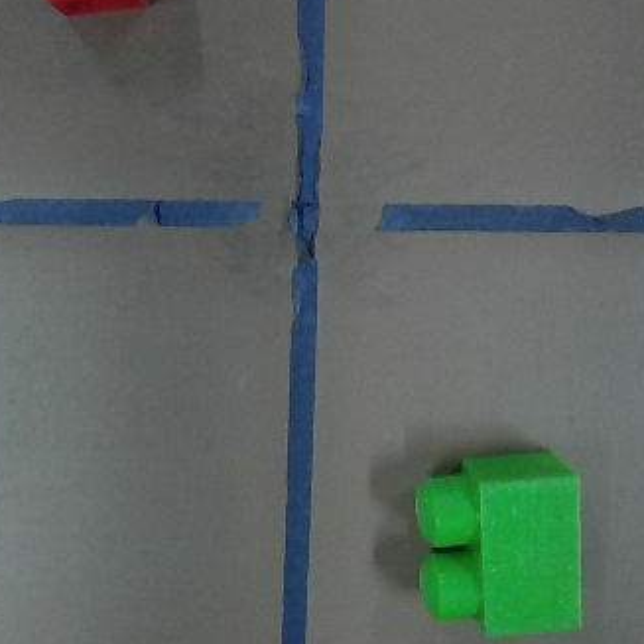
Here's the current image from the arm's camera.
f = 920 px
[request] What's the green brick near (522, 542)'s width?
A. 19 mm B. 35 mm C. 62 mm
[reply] C.
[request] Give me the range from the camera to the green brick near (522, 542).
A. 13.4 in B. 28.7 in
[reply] A.
